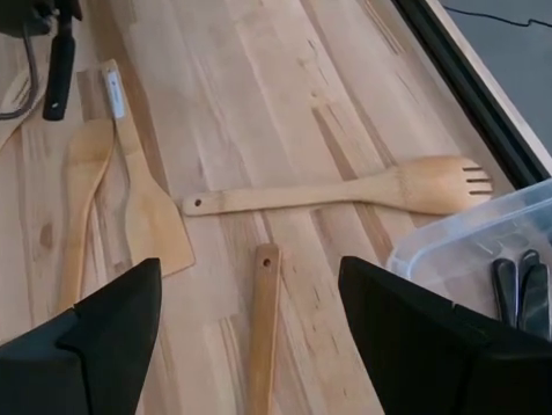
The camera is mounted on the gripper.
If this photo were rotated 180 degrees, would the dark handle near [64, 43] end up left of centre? no
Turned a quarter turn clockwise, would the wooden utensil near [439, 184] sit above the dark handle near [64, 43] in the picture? no
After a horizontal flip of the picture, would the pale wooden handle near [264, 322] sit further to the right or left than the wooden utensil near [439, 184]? right
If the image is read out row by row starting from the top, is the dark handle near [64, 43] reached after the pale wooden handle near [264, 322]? no
